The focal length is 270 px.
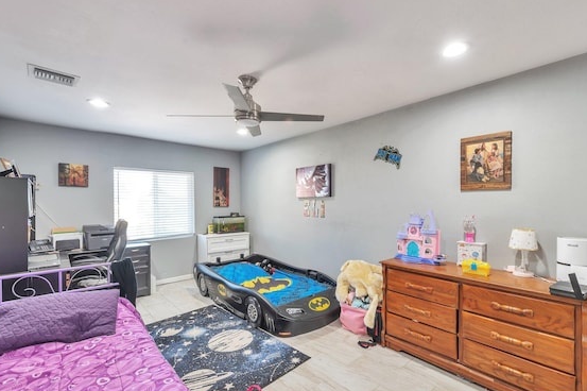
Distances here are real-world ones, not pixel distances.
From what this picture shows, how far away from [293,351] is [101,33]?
289cm

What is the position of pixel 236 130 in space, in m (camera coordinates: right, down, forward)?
(-0.83, -0.96, 4.17)

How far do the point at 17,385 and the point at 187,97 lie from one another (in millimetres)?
2455

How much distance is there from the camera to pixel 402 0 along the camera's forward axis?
1.48 metres

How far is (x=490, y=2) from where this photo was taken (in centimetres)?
146

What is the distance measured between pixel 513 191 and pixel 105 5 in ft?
10.5

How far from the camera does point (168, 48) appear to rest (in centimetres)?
202

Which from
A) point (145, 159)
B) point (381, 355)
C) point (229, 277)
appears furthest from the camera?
point (145, 159)

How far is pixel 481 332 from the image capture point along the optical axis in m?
2.00

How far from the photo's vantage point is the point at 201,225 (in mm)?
5458

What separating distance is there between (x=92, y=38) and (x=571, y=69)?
3472 millimetres

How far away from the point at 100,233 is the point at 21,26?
9.01 feet

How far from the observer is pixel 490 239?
2.41 m

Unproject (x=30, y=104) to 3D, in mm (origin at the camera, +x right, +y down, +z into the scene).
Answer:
(-2864, -985, 3232)

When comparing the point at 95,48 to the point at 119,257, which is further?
the point at 119,257

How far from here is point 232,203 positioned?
233 inches

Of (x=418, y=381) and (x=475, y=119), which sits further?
(x=475, y=119)

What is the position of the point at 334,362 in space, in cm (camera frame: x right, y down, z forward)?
(38, 149, 238)

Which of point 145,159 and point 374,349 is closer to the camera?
point 374,349

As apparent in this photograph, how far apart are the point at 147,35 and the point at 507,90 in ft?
9.44

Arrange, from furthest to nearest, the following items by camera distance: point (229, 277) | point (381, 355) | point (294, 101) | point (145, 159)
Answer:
point (145, 159), point (229, 277), point (294, 101), point (381, 355)

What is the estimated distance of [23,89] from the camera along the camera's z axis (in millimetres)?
2815

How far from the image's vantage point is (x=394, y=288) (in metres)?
2.58
